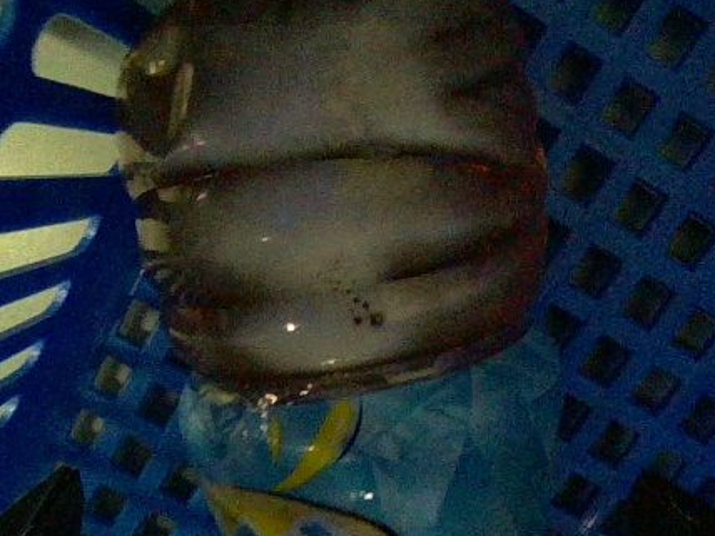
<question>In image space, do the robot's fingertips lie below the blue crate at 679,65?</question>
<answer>yes</answer>
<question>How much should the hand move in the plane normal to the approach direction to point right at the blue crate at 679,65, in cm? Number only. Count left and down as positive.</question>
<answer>[-6.8, -5.2]</answer>
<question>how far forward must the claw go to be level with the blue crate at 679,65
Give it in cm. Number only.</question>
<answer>6.5</answer>
